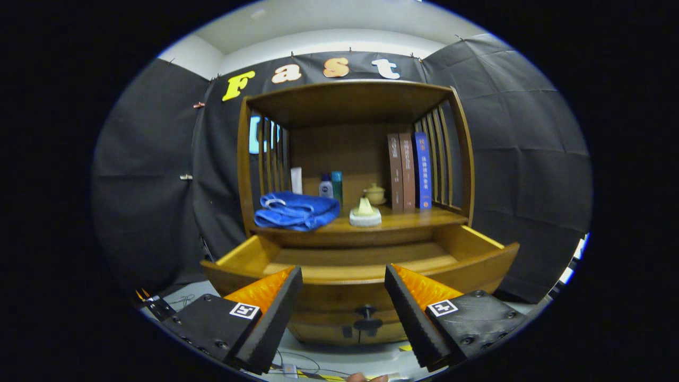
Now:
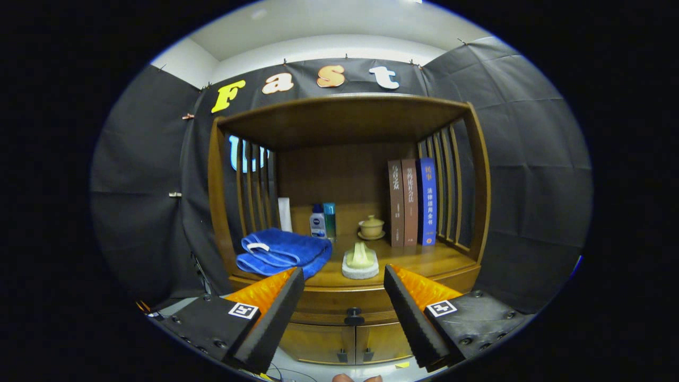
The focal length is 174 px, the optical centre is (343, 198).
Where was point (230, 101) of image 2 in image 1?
[241, 89]
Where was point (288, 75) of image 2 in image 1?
[296, 66]
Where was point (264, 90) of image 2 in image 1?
[273, 80]
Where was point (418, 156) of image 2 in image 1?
[415, 135]
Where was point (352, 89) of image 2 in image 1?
[356, 78]
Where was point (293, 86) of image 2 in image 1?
[301, 76]
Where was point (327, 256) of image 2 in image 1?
[335, 213]
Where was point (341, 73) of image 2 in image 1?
[346, 65]
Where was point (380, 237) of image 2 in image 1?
[382, 203]
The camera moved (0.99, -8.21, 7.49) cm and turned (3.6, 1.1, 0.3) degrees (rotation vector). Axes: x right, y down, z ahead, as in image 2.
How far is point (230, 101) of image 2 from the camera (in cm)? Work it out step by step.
In image 1: (241, 89)
Lens distortion: too large to triangulate
Estimated depth ≈ 86.9 cm
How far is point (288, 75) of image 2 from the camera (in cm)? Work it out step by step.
In image 1: (296, 66)
Lens distortion: too large to triangulate
Estimated depth ≈ 89.5 cm
